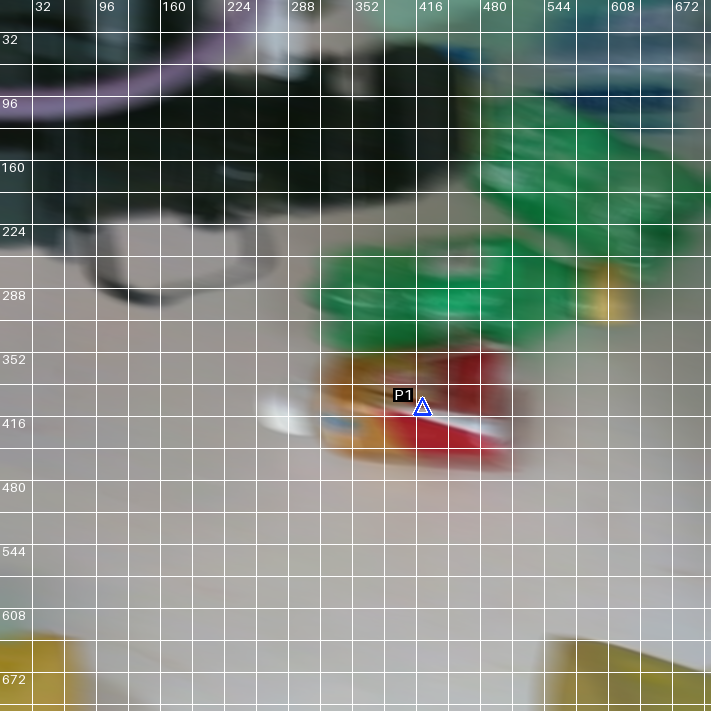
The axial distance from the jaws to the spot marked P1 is 23 cm.
